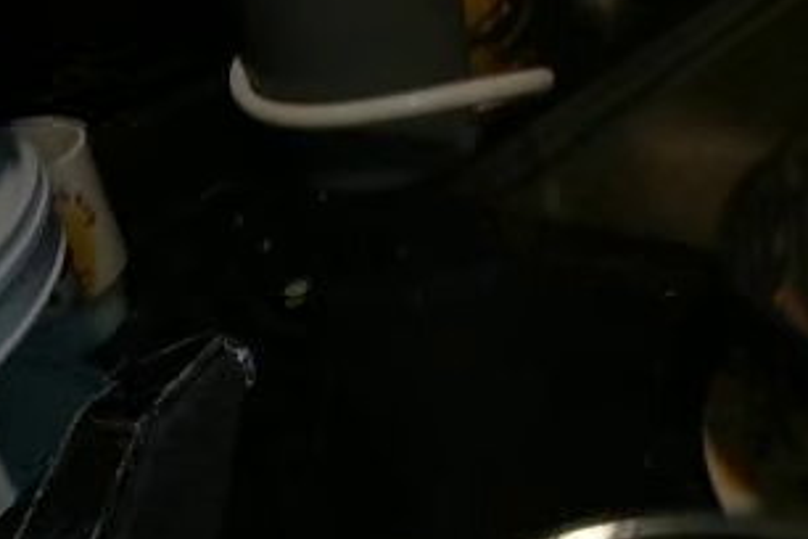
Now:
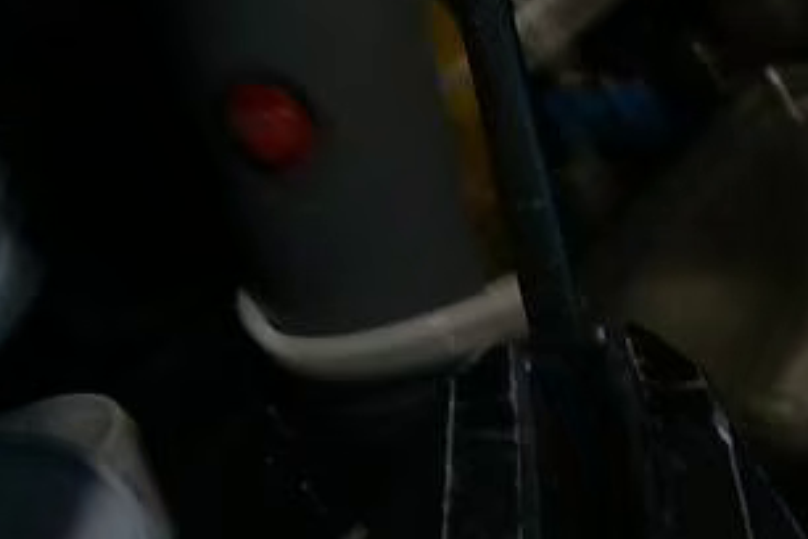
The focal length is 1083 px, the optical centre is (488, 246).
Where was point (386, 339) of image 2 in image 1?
[357, 112]
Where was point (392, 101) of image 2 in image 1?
out of view
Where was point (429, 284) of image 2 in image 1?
[405, 64]
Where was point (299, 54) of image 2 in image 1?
out of view
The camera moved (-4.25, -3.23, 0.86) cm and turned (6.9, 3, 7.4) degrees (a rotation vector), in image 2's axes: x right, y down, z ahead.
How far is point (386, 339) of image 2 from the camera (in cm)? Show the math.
In image 1: (357, 112)
Lens distortion: small
With the camera's turn undone = (357, 112) rotated by (-6.9, -3, -7.4) degrees = (292, 264)
Disparity in x = 292 - 386 = -94 px
Pixels from centre = 292 - 488 = -196 px
Depth = (focal length * move right - pixels from centre * move ahead) / disparity = (1083 * (-4.25) - (-196) * 0.86) / (-94) = (-4602.75 - (-168.56)) / (-94) = -4434.19 / (-94) = 47.2 cm
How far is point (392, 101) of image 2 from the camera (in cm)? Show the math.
In image 1: out of view, so can't triangulate
Estimated depth ~ 45.8 cm
